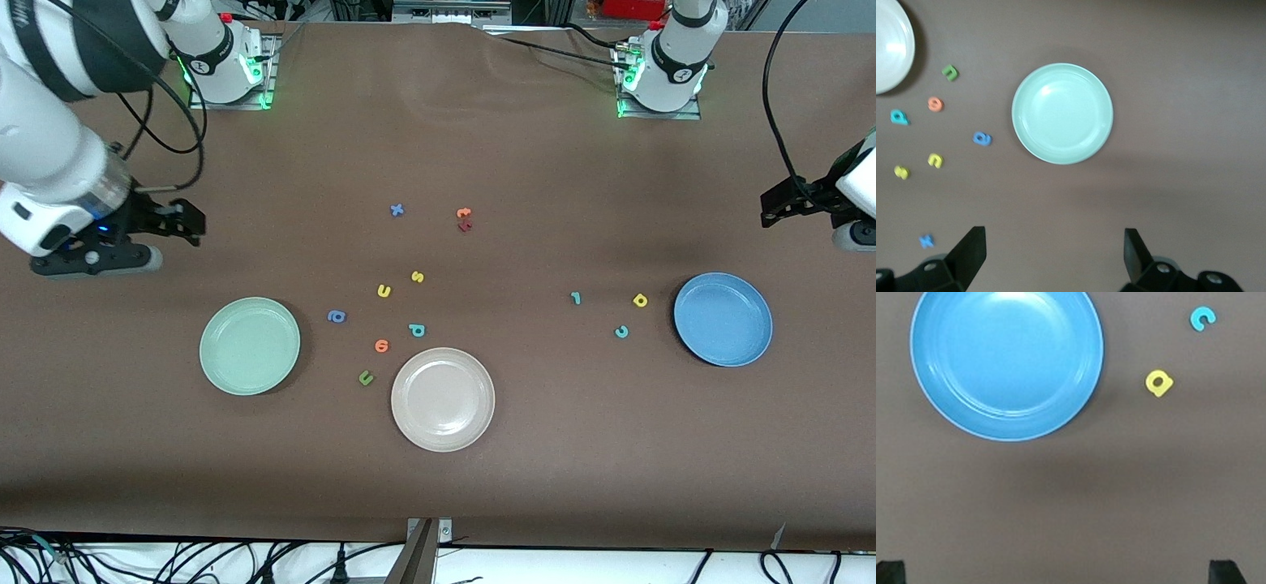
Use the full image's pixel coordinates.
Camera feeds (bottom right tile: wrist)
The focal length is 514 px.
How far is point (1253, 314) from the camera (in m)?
0.53
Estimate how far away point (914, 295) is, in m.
0.54
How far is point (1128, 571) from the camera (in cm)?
58.9
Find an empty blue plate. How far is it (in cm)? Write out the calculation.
Position in the image: (1006, 345)
Endpoints: (910, 346), (1104, 346)
Span in the image = 1104 - 910 = 194 px
Actual span: about 20.1 cm
Depth = focal length * actual span / span in the image = 514 * 20.1 / 194 = 53.3 cm
